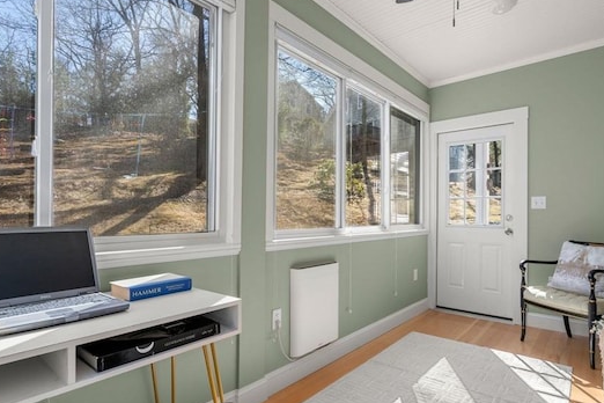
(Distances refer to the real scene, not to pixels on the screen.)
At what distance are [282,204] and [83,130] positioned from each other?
1.21m

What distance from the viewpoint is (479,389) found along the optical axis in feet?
7.26

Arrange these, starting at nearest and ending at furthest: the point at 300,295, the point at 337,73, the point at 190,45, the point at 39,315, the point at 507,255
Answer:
1. the point at 39,315
2. the point at 190,45
3. the point at 300,295
4. the point at 337,73
5. the point at 507,255

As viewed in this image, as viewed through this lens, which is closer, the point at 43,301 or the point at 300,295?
the point at 43,301

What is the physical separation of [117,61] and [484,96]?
346 cm

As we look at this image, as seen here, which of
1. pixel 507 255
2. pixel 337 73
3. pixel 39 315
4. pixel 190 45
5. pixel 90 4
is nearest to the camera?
pixel 39 315

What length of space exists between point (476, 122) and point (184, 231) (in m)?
3.22

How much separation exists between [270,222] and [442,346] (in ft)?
5.93

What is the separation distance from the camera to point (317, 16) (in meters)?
2.63

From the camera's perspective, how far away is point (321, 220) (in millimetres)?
2790

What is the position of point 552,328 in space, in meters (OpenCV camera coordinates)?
(2.31, 1.17, 3.34)

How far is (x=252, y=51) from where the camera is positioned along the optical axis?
83.6 inches

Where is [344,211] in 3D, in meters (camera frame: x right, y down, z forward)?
(0.34, 0.08, 2.94)

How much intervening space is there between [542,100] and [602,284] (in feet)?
5.69

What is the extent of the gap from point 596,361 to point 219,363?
2689 mm

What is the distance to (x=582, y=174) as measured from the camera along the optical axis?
3.24m

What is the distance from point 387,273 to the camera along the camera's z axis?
11.1ft

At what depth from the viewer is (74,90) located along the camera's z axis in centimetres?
156

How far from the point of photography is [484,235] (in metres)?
3.78

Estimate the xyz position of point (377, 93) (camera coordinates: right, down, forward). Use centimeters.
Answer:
(68, -96, 334)

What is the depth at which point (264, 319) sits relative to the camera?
2.18 metres

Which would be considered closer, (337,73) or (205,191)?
(205,191)

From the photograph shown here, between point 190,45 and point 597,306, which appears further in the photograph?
point 597,306
